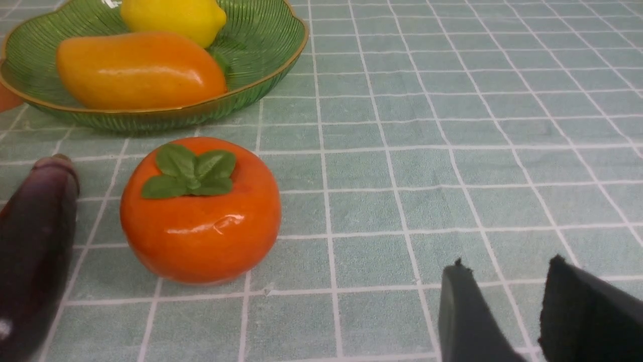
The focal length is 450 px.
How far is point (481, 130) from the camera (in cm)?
36.6
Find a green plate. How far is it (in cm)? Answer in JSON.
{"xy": [262, 38], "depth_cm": 45.3}
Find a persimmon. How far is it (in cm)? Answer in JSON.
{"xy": [202, 202], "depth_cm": 22.2}
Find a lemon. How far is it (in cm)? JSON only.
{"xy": [193, 18], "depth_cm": 41.2}
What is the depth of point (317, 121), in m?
0.371
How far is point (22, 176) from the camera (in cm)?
31.9
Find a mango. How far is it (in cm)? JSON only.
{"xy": [146, 69], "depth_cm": 32.4}
